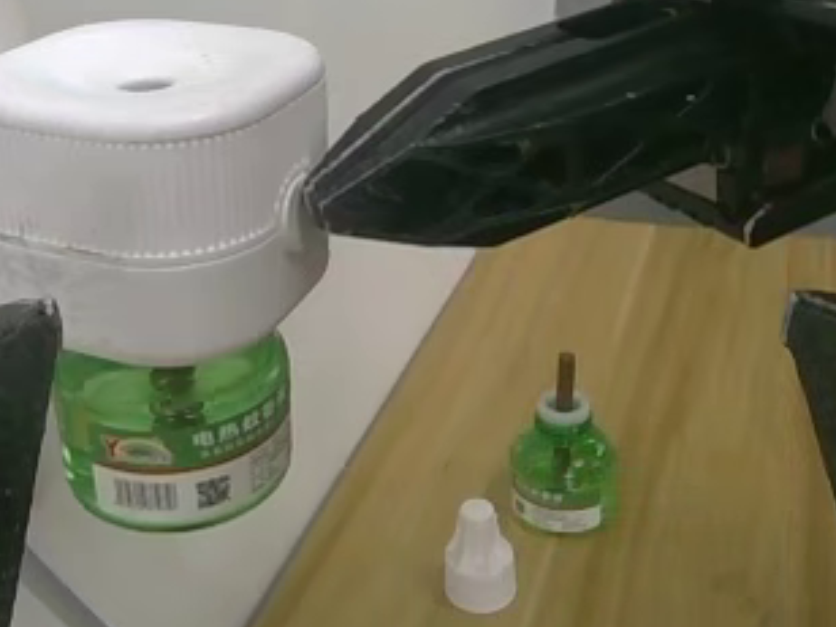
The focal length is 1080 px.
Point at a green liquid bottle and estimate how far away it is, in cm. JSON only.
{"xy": [166, 446], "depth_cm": 17.9}
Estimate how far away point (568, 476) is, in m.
0.42
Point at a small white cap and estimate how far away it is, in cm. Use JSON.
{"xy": [481, 560], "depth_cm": 38.6}
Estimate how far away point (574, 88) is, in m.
0.17
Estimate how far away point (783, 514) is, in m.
0.42
